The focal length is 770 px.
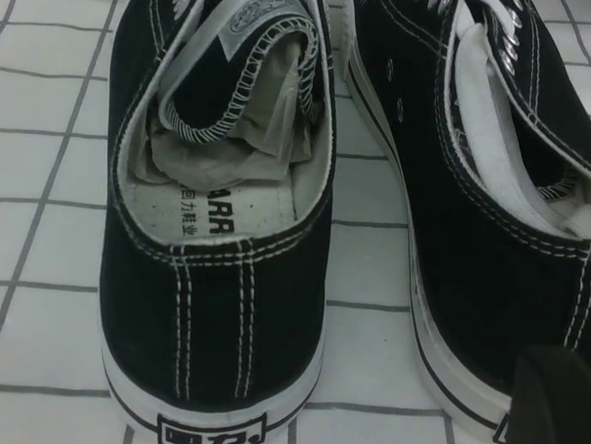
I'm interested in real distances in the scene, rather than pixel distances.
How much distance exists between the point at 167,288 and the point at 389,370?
3.93 inches

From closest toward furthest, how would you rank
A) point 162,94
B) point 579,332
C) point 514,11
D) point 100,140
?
point 579,332 < point 162,94 < point 514,11 < point 100,140

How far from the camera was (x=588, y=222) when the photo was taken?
225 millimetres

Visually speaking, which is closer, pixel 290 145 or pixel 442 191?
pixel 442 191

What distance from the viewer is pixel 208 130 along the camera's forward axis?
0.248m

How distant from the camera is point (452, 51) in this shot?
25.3 centimetres

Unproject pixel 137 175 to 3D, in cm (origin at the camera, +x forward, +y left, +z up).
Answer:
(24.9, 5.1, 1.5)

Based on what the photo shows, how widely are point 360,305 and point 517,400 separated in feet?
0.499

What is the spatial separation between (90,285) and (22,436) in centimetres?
5.8

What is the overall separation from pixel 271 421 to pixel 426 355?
0.054 m

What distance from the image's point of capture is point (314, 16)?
0.235 m

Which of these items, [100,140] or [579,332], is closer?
[579,332]

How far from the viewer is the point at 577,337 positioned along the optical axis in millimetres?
195

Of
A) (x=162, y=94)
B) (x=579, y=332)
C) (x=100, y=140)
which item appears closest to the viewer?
(x=579, y=332)

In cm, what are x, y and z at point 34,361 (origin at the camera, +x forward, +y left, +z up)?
(24.3, 8.2, -4.4)

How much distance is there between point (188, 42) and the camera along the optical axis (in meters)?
0.249

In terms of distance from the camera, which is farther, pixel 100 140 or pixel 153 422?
pixel 100 140

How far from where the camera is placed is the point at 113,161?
209 mm

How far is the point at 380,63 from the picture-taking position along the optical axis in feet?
0.985

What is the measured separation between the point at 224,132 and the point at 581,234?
0.112 meters

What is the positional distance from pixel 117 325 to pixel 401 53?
14.3 cm

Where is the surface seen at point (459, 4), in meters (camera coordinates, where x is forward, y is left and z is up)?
(0.263, -0.055, 0.074)

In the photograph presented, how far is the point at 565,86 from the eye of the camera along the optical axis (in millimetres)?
273
